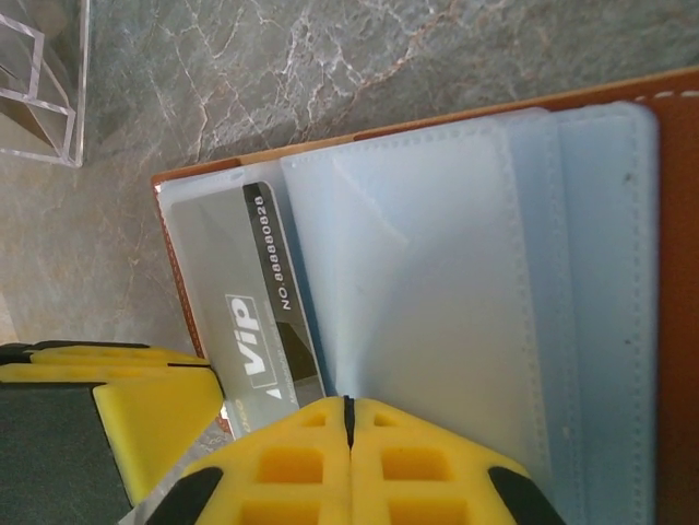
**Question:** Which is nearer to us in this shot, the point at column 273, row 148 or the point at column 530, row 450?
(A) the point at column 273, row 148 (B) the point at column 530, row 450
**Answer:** (B) the point at column 530, row 450

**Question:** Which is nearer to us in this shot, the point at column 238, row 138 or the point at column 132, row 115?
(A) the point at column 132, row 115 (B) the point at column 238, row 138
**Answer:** (B) the point at column 238, row 138

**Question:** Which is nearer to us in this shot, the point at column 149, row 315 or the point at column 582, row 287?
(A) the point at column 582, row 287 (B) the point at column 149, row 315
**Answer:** (A) the point at column 582, row 287

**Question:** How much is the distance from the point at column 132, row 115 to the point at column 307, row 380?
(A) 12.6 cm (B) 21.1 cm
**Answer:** (A) 12.6 cm

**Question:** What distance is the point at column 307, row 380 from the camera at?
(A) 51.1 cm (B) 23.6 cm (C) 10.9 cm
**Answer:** (C) 10.9 cm

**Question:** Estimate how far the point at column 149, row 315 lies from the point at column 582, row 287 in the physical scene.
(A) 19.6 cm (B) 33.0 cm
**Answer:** (A) 19.6 cm

